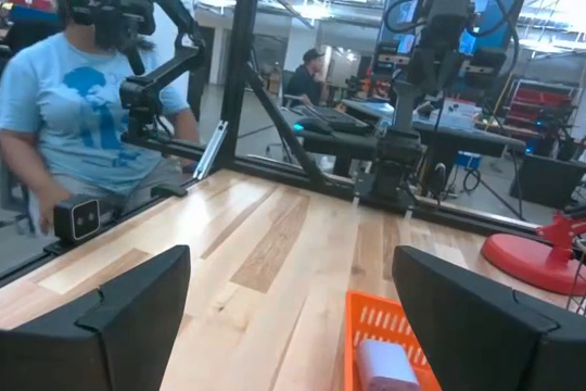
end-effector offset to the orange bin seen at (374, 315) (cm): right: 10, down: 16, forward: 17
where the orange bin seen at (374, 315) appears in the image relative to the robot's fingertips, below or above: below
